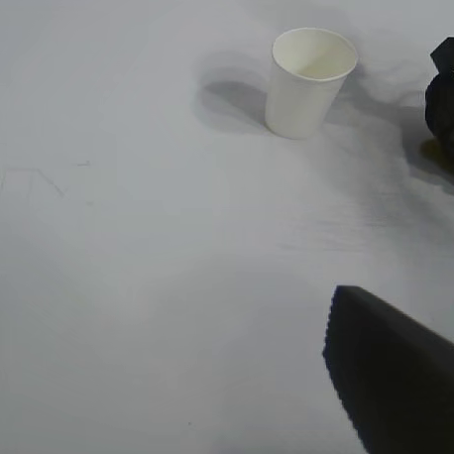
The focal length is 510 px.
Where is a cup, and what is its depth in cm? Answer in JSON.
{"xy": [312, 57], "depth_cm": 49.9}
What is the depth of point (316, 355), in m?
0.372
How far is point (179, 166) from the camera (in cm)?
48.2
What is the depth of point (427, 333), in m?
0.096
